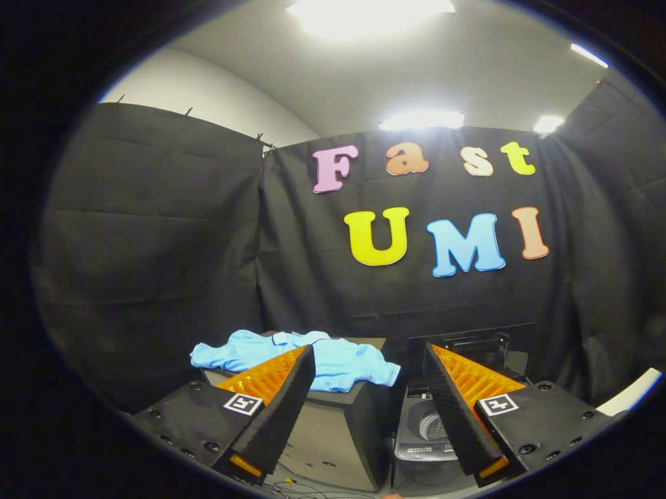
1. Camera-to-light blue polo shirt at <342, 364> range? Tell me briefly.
Approximately 360 mm.
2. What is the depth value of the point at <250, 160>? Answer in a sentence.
I'd estimate 1217 mm.
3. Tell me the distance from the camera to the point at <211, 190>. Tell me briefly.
953 mm or so.
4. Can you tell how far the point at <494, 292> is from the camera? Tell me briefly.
Looks like 819 mm.
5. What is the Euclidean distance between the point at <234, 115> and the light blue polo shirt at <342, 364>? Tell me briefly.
Estimated: 1780 mm.
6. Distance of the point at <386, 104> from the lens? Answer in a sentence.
I'd say 2052 mm.
